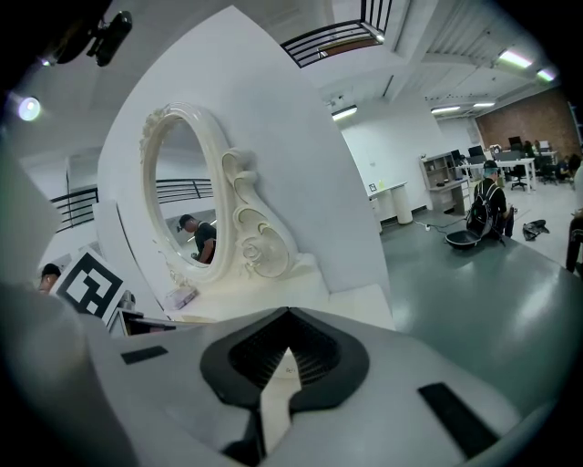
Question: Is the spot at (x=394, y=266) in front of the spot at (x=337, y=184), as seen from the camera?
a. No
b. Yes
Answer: a

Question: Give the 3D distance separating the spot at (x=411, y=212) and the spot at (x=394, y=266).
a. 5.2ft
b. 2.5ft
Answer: a

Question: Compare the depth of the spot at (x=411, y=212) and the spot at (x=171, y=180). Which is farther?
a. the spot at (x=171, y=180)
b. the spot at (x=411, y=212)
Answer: a

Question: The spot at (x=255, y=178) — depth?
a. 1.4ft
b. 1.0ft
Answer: b

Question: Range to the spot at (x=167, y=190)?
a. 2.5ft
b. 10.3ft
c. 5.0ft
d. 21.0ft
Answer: b

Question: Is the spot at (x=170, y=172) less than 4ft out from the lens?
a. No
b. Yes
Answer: a

